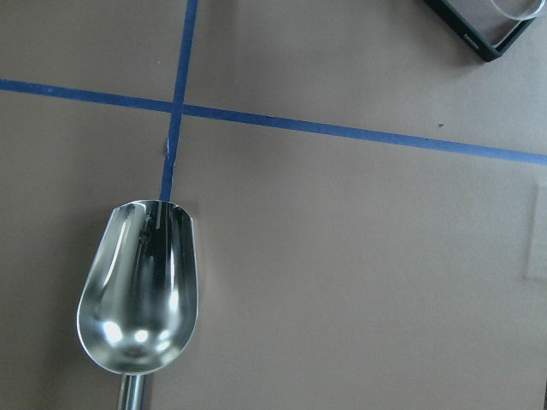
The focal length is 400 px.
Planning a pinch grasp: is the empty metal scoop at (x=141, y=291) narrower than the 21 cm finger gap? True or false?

True.

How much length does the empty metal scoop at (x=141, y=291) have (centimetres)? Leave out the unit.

15.0

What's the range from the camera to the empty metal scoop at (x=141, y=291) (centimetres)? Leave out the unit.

34.3

